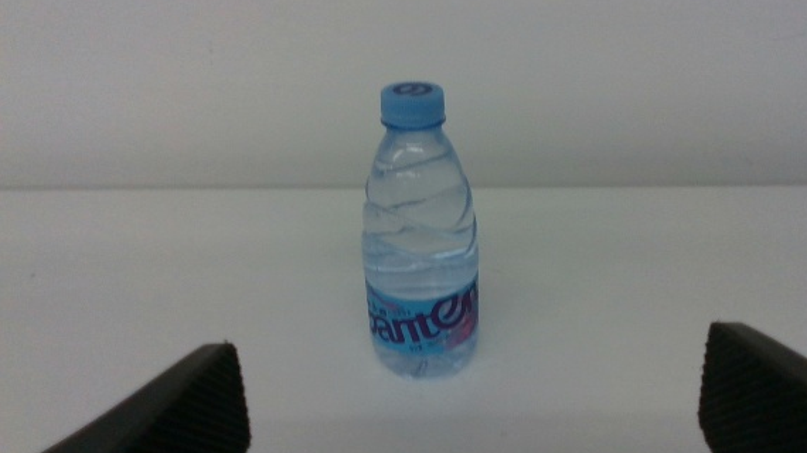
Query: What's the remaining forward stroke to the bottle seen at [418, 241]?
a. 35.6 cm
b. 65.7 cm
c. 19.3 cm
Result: c.
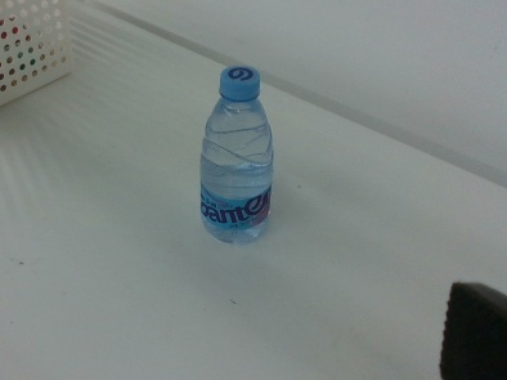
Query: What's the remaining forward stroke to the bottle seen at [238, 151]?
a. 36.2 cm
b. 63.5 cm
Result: a.
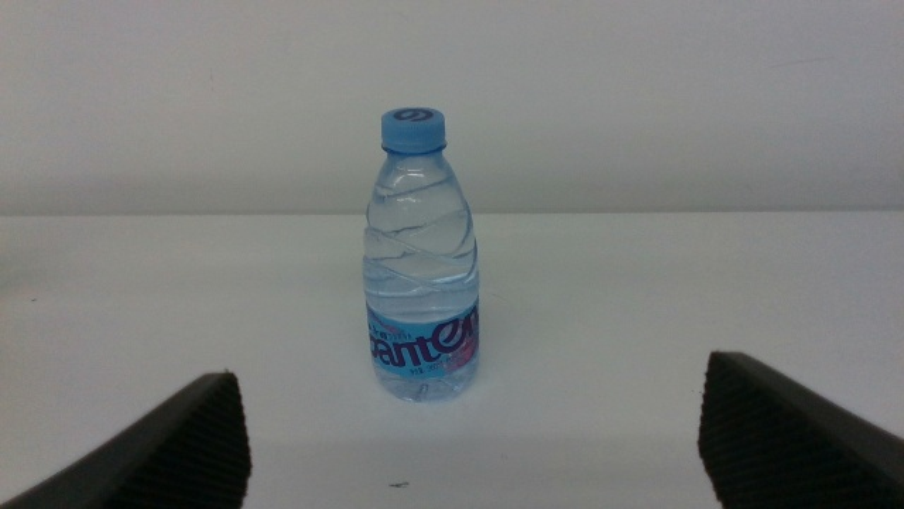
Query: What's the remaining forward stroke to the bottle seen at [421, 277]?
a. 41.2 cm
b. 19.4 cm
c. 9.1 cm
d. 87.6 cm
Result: b.
